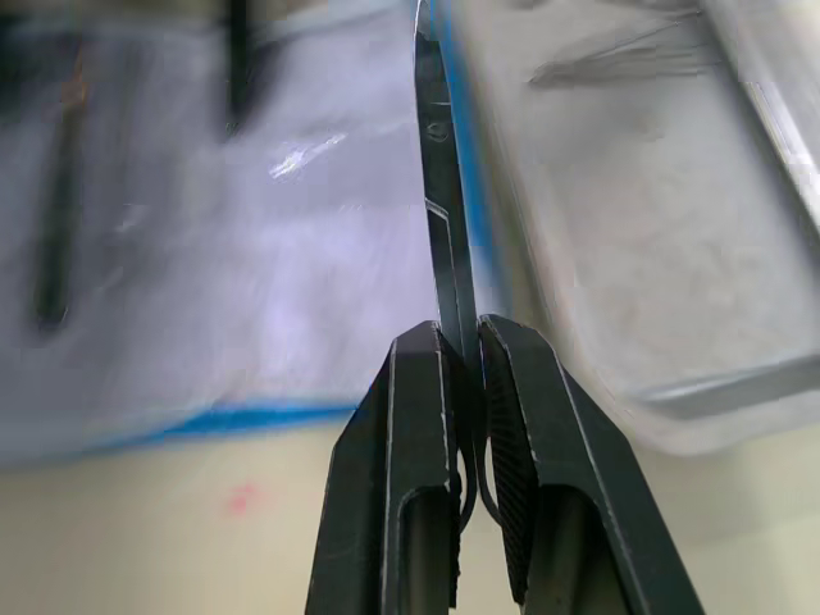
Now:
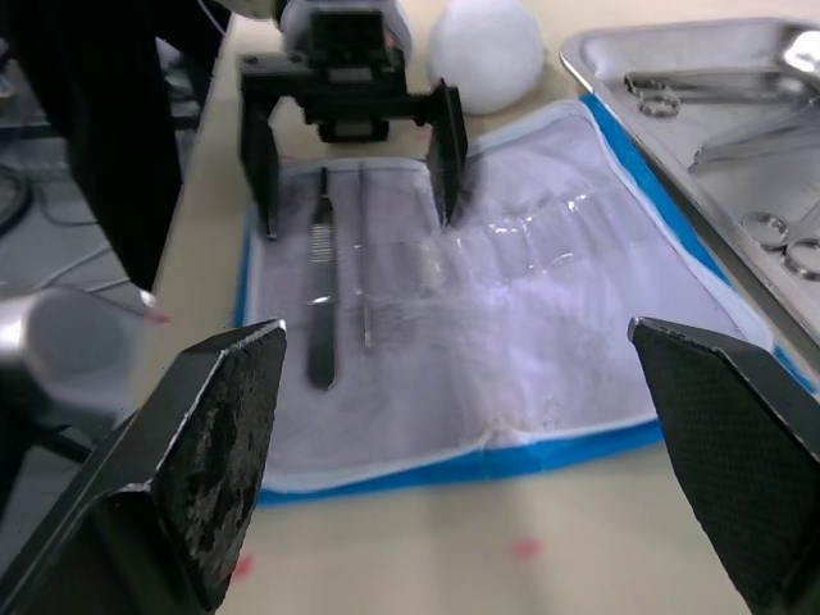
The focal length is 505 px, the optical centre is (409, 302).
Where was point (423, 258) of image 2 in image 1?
[192, 176]
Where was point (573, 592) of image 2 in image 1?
[277, 536]
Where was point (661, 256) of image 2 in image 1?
hidden
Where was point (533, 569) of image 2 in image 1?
[246, 517]
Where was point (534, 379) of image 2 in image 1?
[284, 337]
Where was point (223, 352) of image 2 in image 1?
on the gripper
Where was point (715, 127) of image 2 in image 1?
[574, 34]
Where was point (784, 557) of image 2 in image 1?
on the gripper
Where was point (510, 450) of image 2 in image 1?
[241, 413]
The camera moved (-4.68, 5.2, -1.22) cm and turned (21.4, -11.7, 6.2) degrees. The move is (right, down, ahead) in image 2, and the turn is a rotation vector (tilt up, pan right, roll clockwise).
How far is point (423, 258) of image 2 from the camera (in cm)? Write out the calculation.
In image 1: (192, 176)
Lens distortion: small
Corrected for the turn = (192, 176) rotated by (-21.4, 11.7, -6.2) degrees = (307, 387)
Parallax in y = 387 - 258 = 129 px
Pixels from centre = 387 - 302 = 85 px
Depth = (focal length · move down - pixels from centre · move ahead) / parallax = (505 · 5.2 - 85 · (-1.22)) / 129 = (2626 - (-103.7)) / 129 = 2729.7 / 129 = 21.2 cm
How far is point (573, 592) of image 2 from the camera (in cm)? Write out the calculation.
In image 1: (277, 536)
Lens distortion: small
Corrected for the turn = (277, 536) rotated by (-21.4, 11.7, -6.2) degrees = (405, 828)
Parallax in y = 828 - 592 = 236 px
Pixels from centre = 828 - 302 = 526 px
Depth = (focal length · move down - pixels from centre · move ahead) / parallax = (505 · 5.2 - 526 · (-1.22)) / 236 = (2626 - (-641.72)) / 236 = 3267.72 / 236 = 13.8 cm
